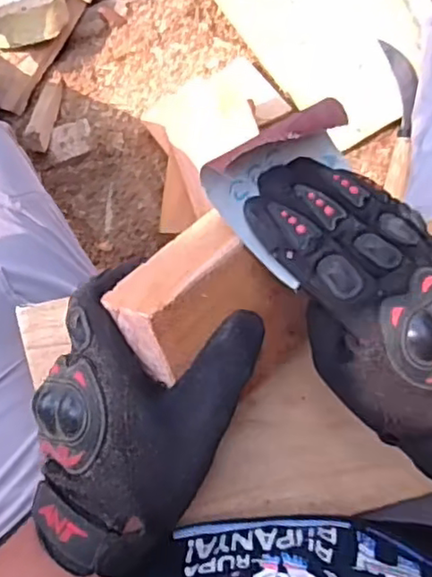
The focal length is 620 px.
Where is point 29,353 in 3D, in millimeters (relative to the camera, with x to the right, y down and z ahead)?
(-124, 43, 400)

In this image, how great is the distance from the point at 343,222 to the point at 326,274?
35 millimetres

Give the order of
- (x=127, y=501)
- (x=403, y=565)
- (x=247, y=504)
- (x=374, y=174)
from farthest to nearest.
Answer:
1. (x=374, y=174)
2. (x=247, y=504)
3. (x=403, y=565)
4. (x=127, y=501)

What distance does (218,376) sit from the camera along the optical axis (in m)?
0.323

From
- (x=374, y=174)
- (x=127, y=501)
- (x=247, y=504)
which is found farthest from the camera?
(x=374, y=174)

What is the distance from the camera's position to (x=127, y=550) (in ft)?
1.056

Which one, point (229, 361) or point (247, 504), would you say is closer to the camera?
point (229, 361)

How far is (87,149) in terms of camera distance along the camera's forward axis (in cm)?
79.3

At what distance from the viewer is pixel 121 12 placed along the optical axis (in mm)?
859

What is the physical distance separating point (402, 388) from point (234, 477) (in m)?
0.129

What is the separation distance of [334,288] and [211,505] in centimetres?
16.5

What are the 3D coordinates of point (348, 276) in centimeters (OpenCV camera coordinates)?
(6.5, -0.7, 32.8)

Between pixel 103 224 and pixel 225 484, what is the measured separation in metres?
0.440

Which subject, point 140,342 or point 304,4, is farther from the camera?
point 304,4

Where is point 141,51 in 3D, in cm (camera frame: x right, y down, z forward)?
(-10.5, -33.1, 84.4)

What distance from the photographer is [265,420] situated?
421 mm

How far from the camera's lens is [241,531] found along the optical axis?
1.216 feet

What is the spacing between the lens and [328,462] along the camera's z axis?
428 millimetres

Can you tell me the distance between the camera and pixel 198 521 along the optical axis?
390 millimetres

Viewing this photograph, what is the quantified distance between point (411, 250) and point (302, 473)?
167 mm

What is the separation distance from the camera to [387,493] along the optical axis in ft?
1.409

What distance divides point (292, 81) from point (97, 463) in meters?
0.616

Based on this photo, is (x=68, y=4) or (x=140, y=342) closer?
(x=140, y=342)
